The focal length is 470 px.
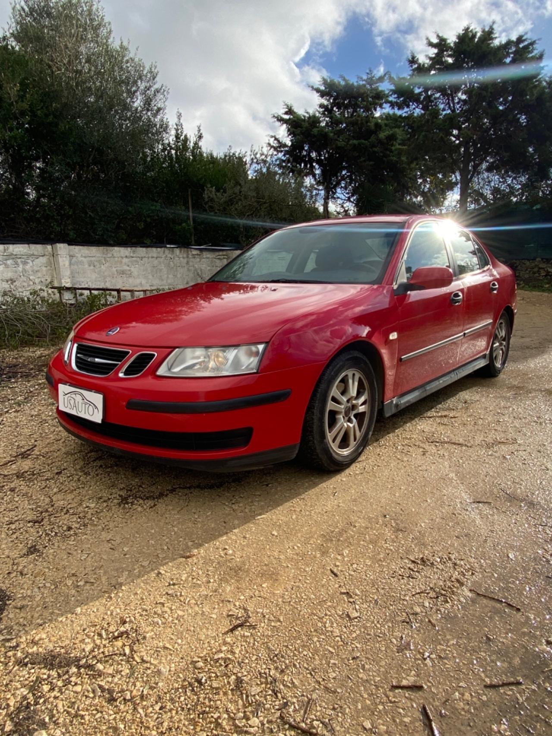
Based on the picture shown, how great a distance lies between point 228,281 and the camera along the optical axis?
341 centimetres

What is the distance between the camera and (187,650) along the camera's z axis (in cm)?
148

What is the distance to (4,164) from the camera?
1052 cm

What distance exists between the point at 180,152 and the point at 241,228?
293cm

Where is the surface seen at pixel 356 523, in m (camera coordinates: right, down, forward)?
(0.37, 0.72, 2.17)

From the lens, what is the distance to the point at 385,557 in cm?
193

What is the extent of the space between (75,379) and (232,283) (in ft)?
4.30

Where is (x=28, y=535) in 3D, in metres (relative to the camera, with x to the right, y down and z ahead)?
(-1.10, 0.74, 2.08)

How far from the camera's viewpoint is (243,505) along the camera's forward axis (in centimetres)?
234

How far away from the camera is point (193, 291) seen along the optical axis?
3164mm

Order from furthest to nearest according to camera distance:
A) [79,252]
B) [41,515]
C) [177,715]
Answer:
[79,252], [41,515], [177,715]

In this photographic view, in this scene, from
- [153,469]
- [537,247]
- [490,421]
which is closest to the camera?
[153,469]

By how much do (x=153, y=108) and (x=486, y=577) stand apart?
46.2 feet

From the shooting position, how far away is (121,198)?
486 inches

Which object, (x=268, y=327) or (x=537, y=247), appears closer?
(x=268, y=327)

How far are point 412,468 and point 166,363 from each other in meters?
1.54

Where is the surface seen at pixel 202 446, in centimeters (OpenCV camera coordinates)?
(-35, 37, 221)

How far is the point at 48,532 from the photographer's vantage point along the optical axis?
2.10m

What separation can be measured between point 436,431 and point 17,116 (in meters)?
11.1

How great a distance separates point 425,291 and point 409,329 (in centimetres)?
37

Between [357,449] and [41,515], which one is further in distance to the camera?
[357,449]

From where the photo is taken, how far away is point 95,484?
2.53m
